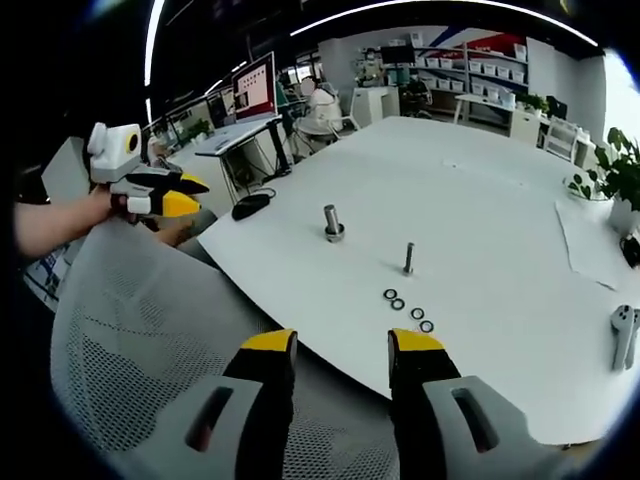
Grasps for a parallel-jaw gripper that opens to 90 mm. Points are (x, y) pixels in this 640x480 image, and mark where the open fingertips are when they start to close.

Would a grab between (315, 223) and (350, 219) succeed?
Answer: Yes

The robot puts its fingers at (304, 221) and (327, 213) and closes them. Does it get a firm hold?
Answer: No

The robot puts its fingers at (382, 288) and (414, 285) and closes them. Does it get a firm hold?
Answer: No

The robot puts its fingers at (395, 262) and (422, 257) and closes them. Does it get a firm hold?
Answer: Yes

